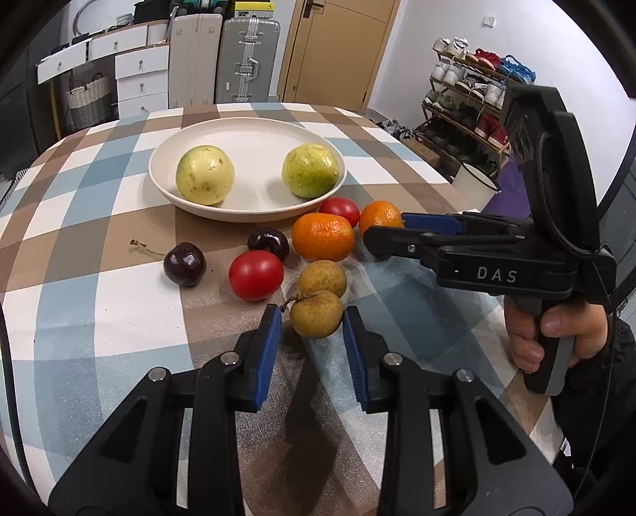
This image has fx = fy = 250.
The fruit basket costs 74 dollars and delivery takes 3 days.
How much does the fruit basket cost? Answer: 74 dollars
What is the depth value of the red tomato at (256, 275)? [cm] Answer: Approximately 15.2 cm
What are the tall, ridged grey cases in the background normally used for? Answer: Carrying belongings when travelling
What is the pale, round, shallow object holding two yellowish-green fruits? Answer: A plate
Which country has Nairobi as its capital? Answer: Kenya
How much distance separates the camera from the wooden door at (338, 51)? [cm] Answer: Approximately 177.0 cm
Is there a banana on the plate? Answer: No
